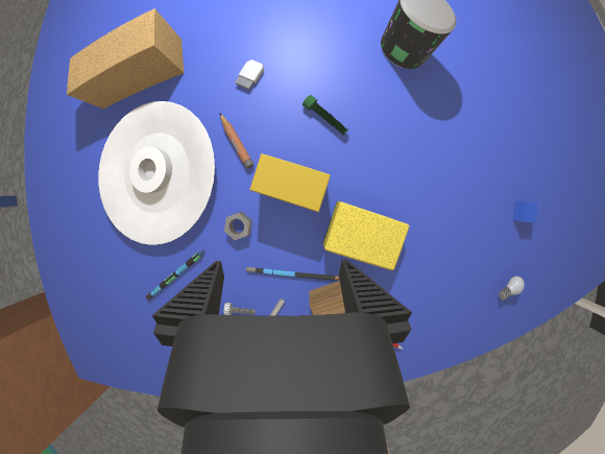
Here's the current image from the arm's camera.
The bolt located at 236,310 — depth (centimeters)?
35.1 centimeters
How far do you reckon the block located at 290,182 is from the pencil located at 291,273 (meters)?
0.133 meters
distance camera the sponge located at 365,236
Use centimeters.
30.8 centimeters
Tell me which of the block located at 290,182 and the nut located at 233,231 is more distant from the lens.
the nut
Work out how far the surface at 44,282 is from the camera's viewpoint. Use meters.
0.374 meters
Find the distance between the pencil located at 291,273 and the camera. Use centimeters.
34.8 centimeters
